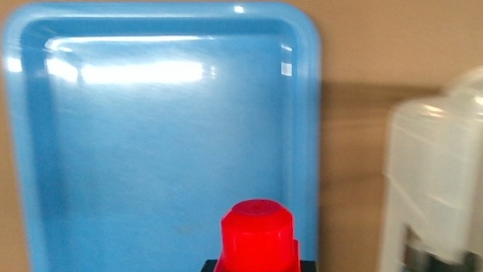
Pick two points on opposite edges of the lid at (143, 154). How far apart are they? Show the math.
True size ≈ 26.5 cm
Opposite edges: (18, 173), (317, 130)
Size in pixels = √((317 - 18)² + (173 - 130)²) = 302 px
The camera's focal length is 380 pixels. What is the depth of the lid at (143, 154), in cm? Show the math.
Distance = focal length · true size / size in pixels = 380 · 26.5 / 302 = 33.3 cm
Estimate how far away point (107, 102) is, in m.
0.348
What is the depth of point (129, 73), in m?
0.344
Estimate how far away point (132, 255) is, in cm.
37.9
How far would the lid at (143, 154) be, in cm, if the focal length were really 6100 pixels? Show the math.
Distance = focal length · true size / size in pixels = 6100 · 26.5 / 302 = 535.3 cm
